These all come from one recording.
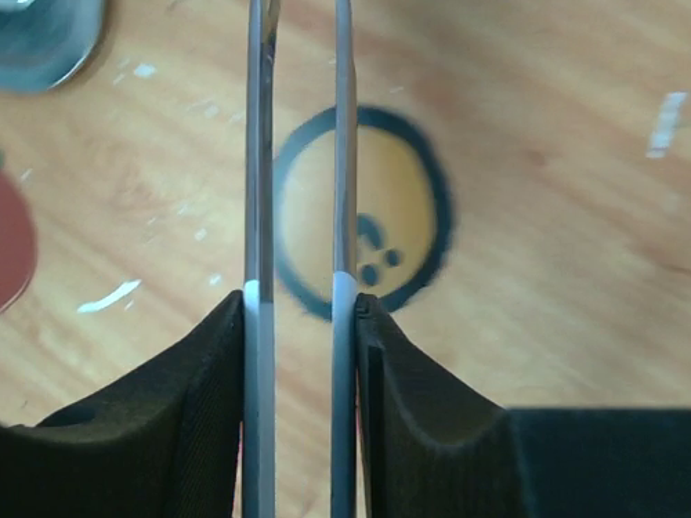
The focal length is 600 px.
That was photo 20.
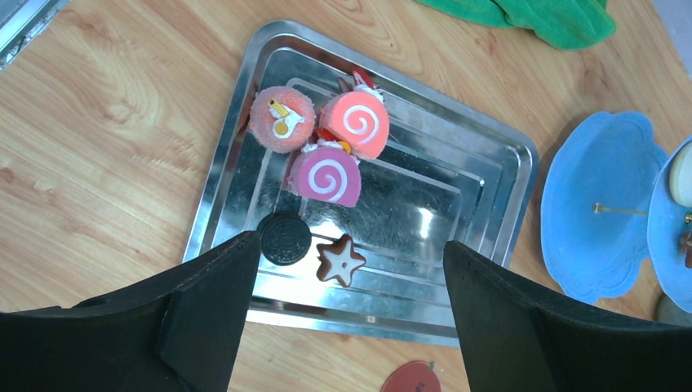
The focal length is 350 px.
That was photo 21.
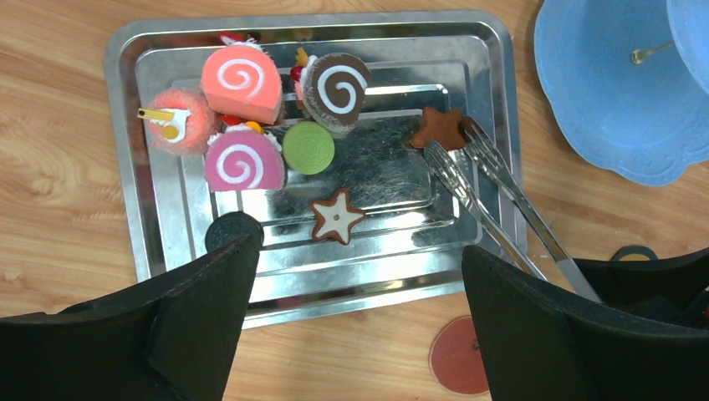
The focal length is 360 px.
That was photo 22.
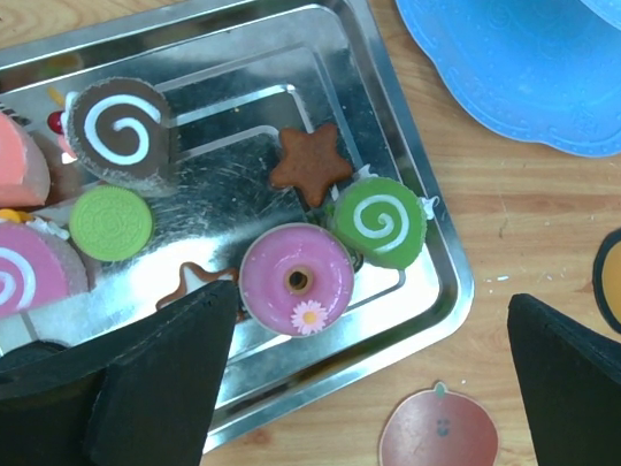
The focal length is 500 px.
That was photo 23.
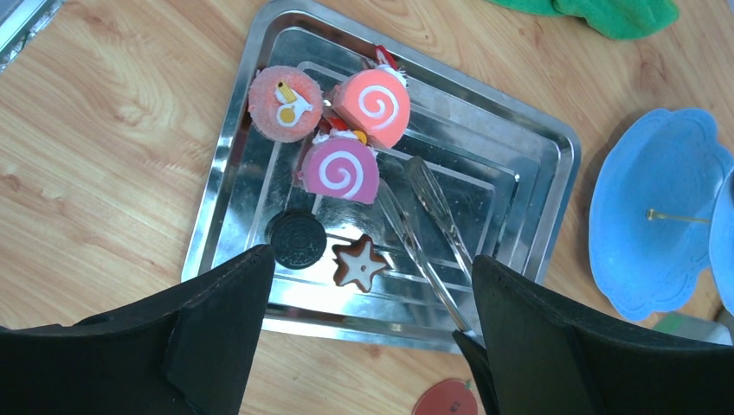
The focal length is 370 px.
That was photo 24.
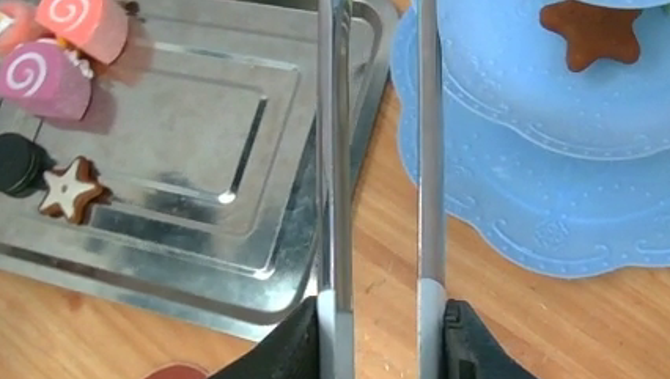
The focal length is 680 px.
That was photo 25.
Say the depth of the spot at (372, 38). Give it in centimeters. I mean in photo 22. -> Around 32.1 cm.
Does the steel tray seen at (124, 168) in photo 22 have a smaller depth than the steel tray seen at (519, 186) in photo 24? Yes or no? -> Yes.
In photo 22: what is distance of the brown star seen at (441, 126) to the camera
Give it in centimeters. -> Around 31.9 cm.
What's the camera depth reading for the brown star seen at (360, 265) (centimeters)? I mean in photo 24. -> Around 32.5 cm.
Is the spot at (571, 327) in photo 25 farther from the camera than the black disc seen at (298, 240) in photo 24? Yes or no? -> Yes.
